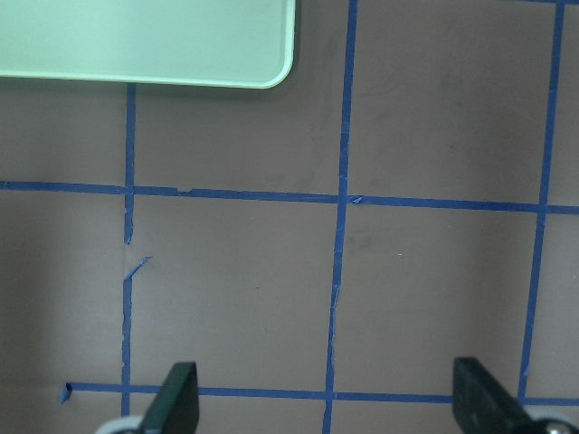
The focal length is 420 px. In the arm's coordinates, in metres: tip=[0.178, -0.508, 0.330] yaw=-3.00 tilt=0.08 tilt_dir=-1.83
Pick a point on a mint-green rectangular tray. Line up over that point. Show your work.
Mint-green rectangular tray: at (204, 42)
Where the gripper would land: (295, 260)
Offset right in the image: about -0.094 m
Offset up in the image: about 0.245 m
Image right, in the arm's axes = (cos(yaw), sin(yaw)) = (cos(-3.00), sin(-3.00)) = (-0.990, -0.141)
Image up, in the arm's axes = (-sin(yaw), cos(yaw)) = (0.141, -0.990)
Move = offset right * image right + offset up * image up = -0.094 * (-0.990, -0.141) + 0.245 * (0.141, -0.990) = (0.128, -0.229) m
Target = tip + move = (0.178, -0.508) + (0.128, -0.229) = (0.306, -0.737) m
Distance to move = sqrt(0.128^2 + (-0.229)^2) = 0.262 m
Already lined up (within 0.02 m)? 0.262 >= 0.02, so no
